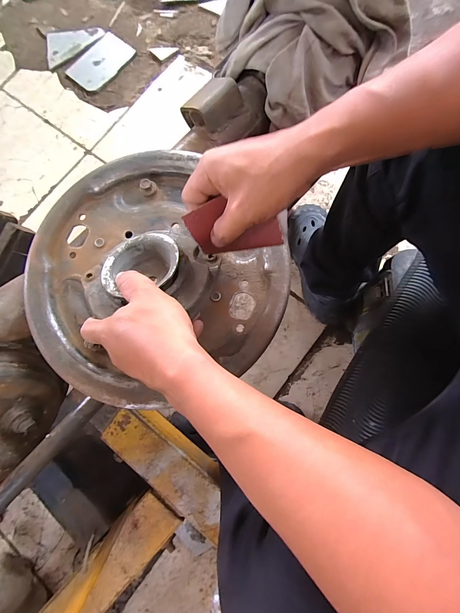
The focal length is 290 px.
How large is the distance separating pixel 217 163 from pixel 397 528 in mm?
254

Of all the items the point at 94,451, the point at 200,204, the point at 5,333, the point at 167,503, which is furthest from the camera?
the point at 94,451

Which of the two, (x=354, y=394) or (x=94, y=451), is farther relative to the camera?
(x=94, y=451)

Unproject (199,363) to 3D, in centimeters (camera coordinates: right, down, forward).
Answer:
(-2.1, 3.9, 19.8)

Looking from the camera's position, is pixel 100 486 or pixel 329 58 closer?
pixel 329 58

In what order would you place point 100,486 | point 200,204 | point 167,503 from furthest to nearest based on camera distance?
point 100,486
point 167,503
point 200,204

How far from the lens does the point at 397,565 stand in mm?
125

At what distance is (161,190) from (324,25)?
0.908ft

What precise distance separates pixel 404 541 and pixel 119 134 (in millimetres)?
962

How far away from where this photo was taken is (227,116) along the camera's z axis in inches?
15.52

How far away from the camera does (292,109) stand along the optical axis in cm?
39.0

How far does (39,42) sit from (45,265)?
962 millimetres

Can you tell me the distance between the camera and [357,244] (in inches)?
17.84

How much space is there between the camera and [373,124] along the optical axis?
20.1cm

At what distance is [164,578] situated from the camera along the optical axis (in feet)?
1.841

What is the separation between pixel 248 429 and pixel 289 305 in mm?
521

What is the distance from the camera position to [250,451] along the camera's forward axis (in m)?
0.165

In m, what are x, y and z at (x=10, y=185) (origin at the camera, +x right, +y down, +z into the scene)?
(-0.584, -0.321, 0.770)

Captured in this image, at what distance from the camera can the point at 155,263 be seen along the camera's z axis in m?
0.314

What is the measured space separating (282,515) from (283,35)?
49.7 cm

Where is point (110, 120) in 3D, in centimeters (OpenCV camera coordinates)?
(-33.0, -51.3, 79.8)

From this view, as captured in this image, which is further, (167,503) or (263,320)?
(167,503)

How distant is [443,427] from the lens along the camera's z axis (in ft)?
0.794
